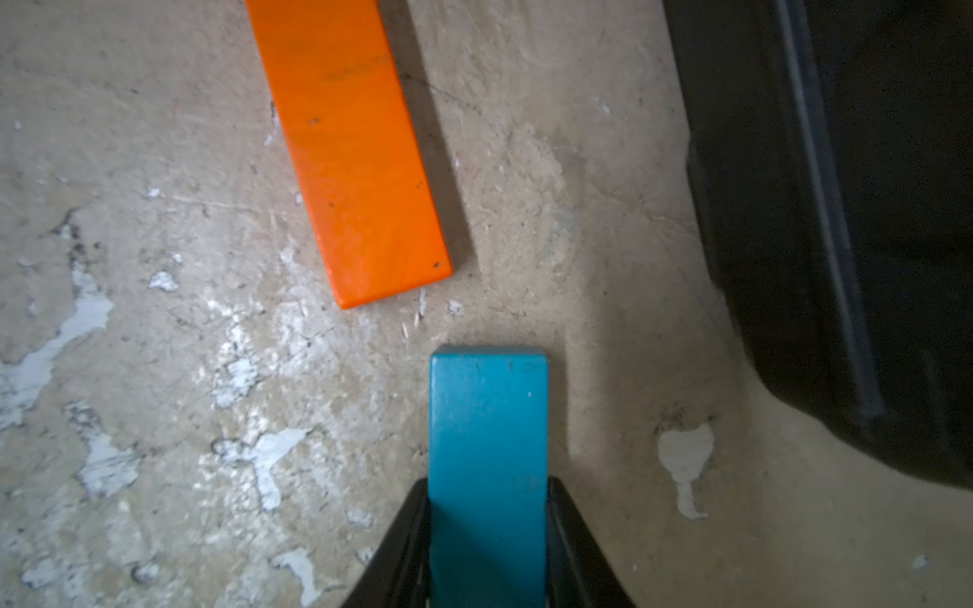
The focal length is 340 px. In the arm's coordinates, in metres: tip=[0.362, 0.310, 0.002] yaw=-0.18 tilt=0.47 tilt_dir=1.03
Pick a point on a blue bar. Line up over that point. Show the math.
Blue bar: at (486, 420)
Going straight down, the gripper lands at: (485, 498)
Gap right in the image ≈ -0.002 m
Gap up in the image ≈ 0.024 m
Image right, in the arm's axes = (cos(yaw), sin(yaw)) = (cos(-0.18), sin(-0.18)) = (0.984, -0.179)
Image up, in the arm's axes = (-sin(yaw), cos(yaw)) = (0.179, 0.984)
Move = gap right × image right + gap up × image up = -0.002 × (0.984, -0.179) + 0.024 × (0.179, 0.984) = (0.002, 0.024) m
Goal = tip + move = (0.362, 0.310) + (0.002, 0.024) = (0.364, 0.334) m
Distance to move = √(0.002² + 0.024²) = 0.024 m
Lined up already (within 0.02 m)? 0.024 ≥ 0.02, so no
